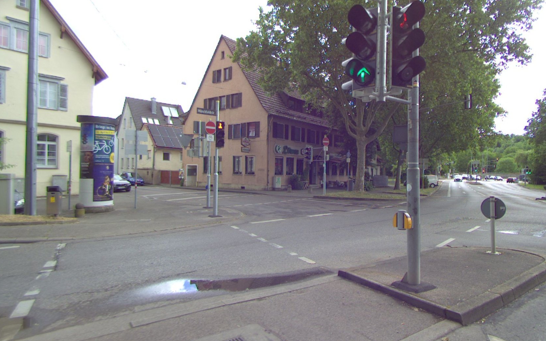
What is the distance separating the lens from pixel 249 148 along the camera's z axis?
29292 mm

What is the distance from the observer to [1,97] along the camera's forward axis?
20.1 meters

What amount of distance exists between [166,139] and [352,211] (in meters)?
32.9

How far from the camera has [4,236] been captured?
279 inches

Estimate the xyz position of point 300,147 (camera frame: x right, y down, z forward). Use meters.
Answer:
(2.72, -2.15, 31.93)

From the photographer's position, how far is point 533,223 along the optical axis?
1053 centimetres

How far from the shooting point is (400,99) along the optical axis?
13.4 feet

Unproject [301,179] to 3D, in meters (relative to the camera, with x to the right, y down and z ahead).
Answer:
(2.65, 0.82, 30.10)

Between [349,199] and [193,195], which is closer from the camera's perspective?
[349,199]

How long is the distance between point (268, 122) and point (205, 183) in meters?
9.77

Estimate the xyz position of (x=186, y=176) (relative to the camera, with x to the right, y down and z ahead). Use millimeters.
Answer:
(-9379, 624, 35531)

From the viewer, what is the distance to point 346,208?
15.0m

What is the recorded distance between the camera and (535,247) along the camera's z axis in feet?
22.2

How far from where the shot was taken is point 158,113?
50.6 m

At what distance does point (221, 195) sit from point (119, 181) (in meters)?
10.4

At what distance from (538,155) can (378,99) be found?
254 ft

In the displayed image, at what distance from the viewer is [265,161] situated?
92.8 ft

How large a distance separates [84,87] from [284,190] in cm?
1599

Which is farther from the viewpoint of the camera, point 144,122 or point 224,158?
point 144,122

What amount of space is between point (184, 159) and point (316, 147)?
1432cm

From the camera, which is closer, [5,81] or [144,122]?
[5,81]

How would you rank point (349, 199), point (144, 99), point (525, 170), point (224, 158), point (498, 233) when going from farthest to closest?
point (525, 170) > point (144, 99) > point (224, 158) > point (349, 199) > point (498, 233)

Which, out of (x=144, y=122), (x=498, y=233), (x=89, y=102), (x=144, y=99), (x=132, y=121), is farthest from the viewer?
(x=144, y=99)
